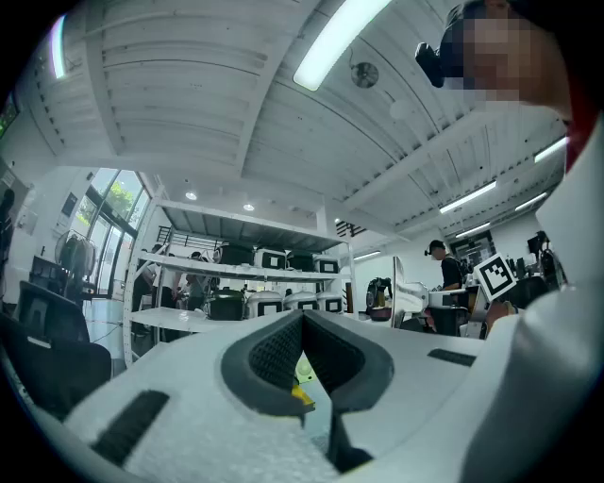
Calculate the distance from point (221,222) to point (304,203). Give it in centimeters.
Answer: 146.6 cm
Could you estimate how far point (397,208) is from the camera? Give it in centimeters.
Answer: 287.6 cm
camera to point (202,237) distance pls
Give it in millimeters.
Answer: 1444 mm
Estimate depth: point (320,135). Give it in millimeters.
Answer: 1482 mm
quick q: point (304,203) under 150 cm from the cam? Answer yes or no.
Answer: No
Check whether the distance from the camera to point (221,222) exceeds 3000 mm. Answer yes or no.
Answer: No
